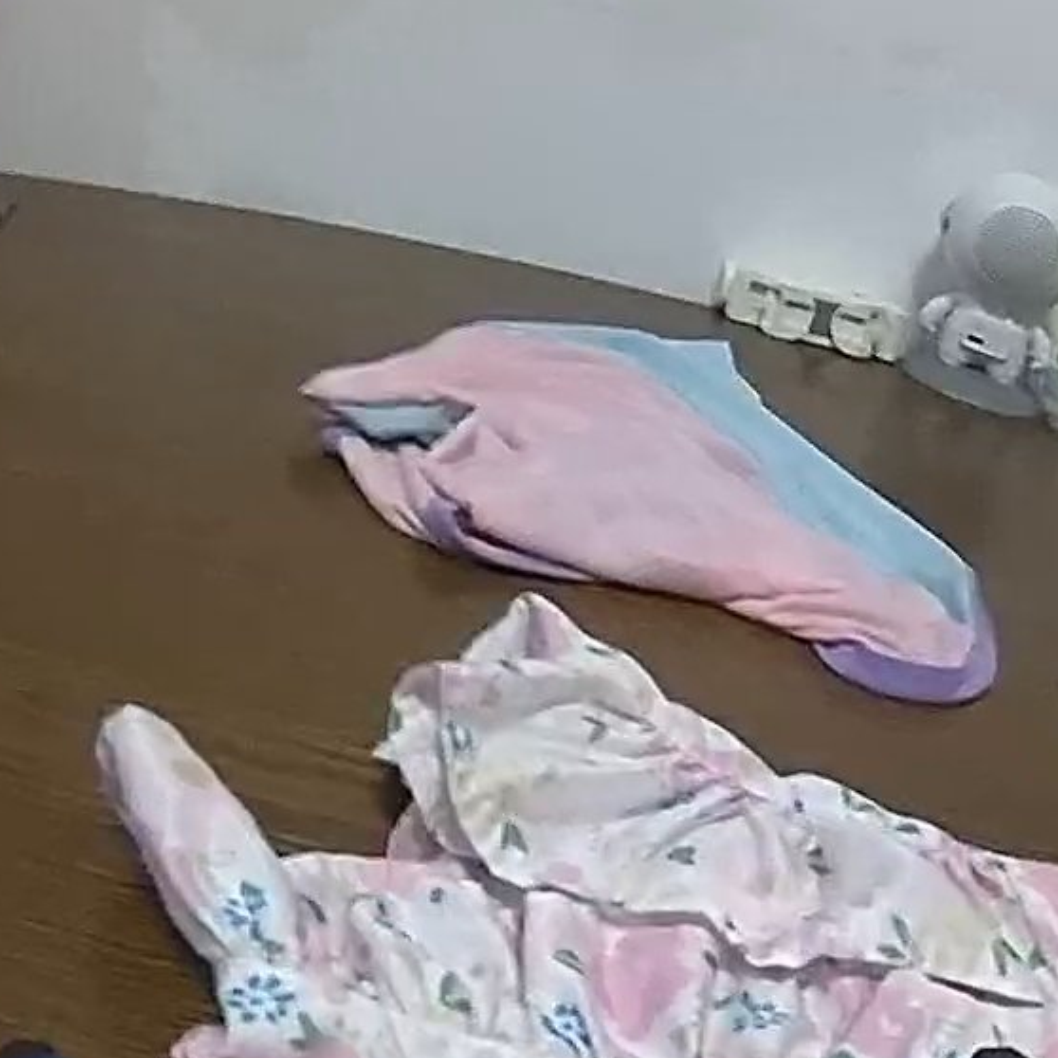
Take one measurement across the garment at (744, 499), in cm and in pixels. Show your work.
Real size: about 22.8 cm
Opposite edges: (344, 367), (969, 573)
Apparent size = sqrt((969 - 344)^2 + (573 - 367)^2) = 658 px
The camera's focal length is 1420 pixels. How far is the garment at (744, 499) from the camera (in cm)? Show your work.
Distance = focal length * real size / apparent size = 1420 * 22.8 / 658 = 49.2 cm
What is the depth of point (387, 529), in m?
0.423
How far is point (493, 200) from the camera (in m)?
0.791
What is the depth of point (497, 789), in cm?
27.5
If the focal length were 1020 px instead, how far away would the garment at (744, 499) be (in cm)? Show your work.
Distance = focal length * real size / apparent size = 1020 * 22.8 / 658 = 35.3 cm
